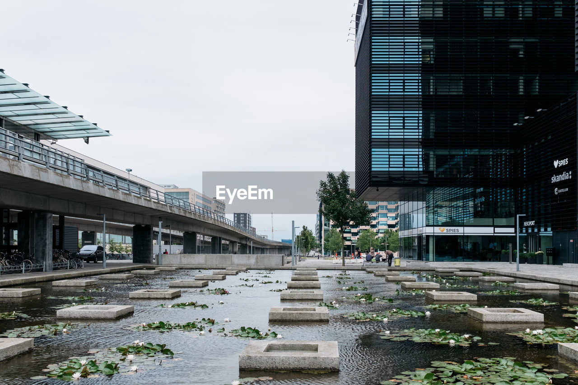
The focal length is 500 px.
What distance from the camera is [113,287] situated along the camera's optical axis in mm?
20219

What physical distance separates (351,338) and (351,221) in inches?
1497

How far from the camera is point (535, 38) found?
194 feet

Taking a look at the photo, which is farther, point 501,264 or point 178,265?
point 501,264

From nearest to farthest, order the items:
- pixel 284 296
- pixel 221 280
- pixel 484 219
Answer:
pixel 284 296 → pixel 221 280 → pixel 484 219

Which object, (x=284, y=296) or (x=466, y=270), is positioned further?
(x=466, y=270)

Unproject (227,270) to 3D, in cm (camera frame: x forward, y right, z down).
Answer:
(3150, -385, 492)

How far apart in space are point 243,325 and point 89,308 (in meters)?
4.01

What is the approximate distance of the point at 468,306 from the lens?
1342 cm

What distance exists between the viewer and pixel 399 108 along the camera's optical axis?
60562mm

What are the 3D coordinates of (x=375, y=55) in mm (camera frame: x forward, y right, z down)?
(61094, 10509, -16715)

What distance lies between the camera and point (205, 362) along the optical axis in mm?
7238

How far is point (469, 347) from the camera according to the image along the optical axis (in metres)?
8.27

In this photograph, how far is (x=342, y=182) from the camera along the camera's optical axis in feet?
148

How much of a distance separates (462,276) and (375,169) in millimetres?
32255

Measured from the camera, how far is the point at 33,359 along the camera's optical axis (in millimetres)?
7352

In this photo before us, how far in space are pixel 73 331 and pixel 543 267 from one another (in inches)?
1599

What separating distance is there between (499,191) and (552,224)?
922 cm

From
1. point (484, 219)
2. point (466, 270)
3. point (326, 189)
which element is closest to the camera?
point (466, 270)

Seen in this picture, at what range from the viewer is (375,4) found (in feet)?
201

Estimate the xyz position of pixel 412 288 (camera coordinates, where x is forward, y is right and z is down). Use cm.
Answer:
(1920, 474, 369)

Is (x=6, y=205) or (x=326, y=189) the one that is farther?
(x=326, y=189)

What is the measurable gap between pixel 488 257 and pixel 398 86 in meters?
22.5
